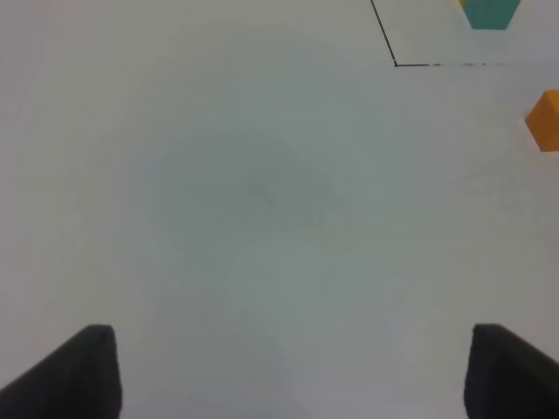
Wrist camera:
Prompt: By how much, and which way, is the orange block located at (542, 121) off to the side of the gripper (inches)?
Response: 9.2 inches right, more or less.

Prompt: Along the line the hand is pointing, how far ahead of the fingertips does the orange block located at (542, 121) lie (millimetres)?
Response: 374 millimetres or so.

